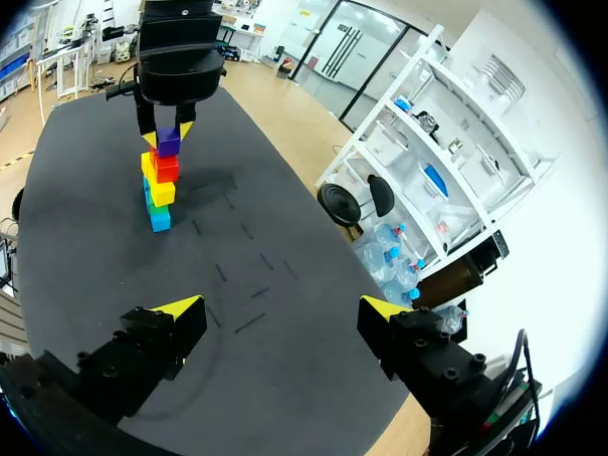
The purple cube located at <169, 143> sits 21.9cm from the camera.
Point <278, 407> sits 23.3cm from the camera.
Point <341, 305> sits 39.3cm from the camera.
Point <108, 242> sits 22.7cm from the camera.
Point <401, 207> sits 146.0cm from the camera.
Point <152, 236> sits 27.9cm from the camera.
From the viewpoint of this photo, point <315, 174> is 191.4cm away.
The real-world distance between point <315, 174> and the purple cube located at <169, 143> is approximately 176.0cm.
